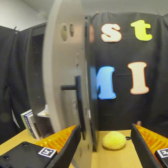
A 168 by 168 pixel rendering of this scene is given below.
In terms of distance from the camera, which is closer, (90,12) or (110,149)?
(110,149)

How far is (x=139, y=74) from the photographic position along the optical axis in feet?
2.48

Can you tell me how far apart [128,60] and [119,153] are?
78.5 cm

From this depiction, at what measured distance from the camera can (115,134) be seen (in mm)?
658

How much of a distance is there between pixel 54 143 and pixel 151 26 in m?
1.08

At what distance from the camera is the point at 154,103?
721mm

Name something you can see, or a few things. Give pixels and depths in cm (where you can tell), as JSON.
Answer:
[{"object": "fluffy yellow shoe", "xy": [114, 140], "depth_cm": 60.5}, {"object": "black bar handle", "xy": [77, 93]}, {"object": "shoe cabinet", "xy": [34, 70]}]

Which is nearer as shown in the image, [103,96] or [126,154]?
[126,154]

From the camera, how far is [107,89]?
0.84 metres

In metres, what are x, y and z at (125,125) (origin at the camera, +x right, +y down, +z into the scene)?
(0.342, 0.418, 0.813)

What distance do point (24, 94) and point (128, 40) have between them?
3.678 feet

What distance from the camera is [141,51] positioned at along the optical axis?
0.74m

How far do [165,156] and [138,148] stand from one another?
57 millimetres

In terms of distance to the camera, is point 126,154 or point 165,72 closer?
point 126,154

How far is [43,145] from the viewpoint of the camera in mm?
97

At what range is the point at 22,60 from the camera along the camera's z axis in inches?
35.55

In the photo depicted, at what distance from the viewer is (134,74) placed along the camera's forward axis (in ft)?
2.52

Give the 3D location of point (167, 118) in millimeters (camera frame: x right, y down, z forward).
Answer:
(705, 361, 661)
